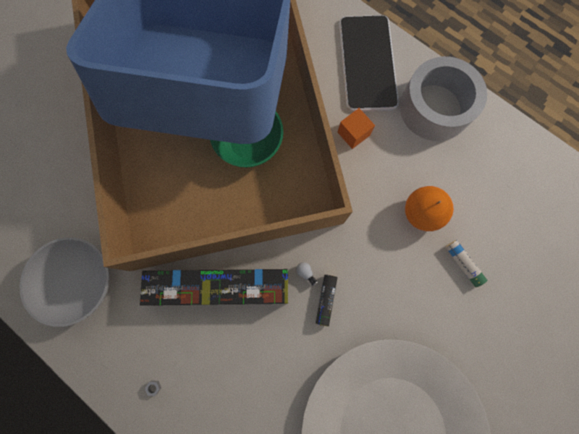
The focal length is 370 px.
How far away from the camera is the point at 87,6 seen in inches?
21.33

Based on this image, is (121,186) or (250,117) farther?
(121,186)

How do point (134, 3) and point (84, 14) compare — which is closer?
point (134, 3)

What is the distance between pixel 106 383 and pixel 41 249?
0.192 metres

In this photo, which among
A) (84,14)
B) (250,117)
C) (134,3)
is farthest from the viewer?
(84,14)

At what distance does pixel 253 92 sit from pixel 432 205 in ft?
0.858

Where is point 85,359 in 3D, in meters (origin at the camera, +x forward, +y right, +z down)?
(0.482, -0.264, 0.185)

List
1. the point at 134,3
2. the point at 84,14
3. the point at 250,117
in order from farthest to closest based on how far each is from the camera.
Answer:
the point at 84,14 → the point at 134,3 → the point at 250,117

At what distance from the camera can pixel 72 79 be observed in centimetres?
56.7

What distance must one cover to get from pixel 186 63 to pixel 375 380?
1.572ft

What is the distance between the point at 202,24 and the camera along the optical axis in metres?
0.516

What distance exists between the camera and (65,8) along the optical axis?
1.947 ft

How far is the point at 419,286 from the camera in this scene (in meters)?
0.502

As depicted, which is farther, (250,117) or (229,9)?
(229,9)

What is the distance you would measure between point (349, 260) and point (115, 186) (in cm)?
33.2

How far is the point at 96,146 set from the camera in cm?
46.8

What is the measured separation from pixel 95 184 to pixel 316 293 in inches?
12.27

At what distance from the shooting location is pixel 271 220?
51.8 centimetres

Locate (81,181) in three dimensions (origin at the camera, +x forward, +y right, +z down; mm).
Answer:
(533, -298, -51)

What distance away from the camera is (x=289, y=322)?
1.614 feet

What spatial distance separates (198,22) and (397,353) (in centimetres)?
51.6

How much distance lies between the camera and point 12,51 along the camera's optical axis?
1.892ft

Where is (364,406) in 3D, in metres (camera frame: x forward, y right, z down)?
(0.467, 0.094, 0.238)
